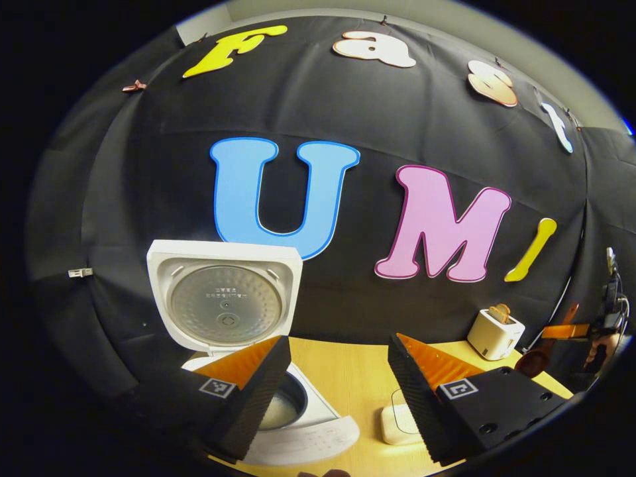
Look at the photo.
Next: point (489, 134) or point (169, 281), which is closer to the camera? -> I'd say point (169, 281).
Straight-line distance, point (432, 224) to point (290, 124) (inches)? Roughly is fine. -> The distance is about 17 inches.
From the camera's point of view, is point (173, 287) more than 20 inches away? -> No
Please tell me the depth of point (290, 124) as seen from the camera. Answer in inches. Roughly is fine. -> Estimated at 16 inches.
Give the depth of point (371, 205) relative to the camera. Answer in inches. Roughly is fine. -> Close to 18 inches.
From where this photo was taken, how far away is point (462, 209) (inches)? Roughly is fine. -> The depth is 17 inches.
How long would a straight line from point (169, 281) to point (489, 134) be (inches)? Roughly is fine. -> It's about 32 inches.
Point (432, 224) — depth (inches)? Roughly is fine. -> Somewhere near 18 inches.
